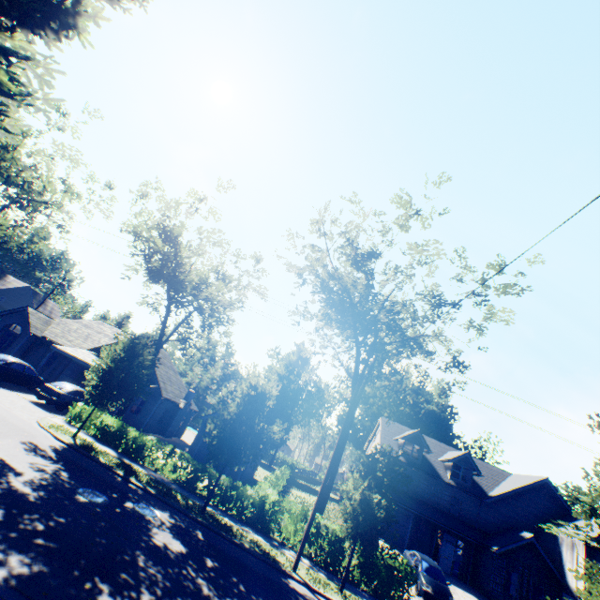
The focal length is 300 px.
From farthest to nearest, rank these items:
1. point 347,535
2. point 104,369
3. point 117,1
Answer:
point 104,369 > point 347,535 > point 117,1

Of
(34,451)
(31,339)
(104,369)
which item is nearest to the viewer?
(34,451)

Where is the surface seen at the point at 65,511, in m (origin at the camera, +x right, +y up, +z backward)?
(-7.06, -6.36, -9.02)

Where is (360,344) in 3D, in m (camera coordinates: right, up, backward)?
(4.65, -3.42, -23.05)

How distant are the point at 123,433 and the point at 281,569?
1193cm

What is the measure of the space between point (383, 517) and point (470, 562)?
72.4ft

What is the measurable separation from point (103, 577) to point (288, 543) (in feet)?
38.8

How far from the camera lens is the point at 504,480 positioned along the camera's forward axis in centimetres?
3253

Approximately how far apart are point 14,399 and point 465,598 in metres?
32.0

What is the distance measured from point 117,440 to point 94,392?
3.44 m

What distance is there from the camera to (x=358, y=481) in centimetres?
1375

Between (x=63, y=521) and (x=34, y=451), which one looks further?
(x=34, y=451)

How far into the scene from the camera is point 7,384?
67.0 ft

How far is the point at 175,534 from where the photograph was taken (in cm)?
1108

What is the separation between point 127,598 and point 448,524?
30.1m

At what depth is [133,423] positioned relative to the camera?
27781mm

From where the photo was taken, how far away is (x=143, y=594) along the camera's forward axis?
7.21 meters

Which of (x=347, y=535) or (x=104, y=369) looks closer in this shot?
(x=347, y=535)

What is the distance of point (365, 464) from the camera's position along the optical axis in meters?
15.2

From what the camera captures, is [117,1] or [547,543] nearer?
[117,1]

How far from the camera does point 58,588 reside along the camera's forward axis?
6.18 m

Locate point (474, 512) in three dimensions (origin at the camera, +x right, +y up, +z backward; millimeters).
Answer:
(16637, -20206, -28547)

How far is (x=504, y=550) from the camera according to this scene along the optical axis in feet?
82.8
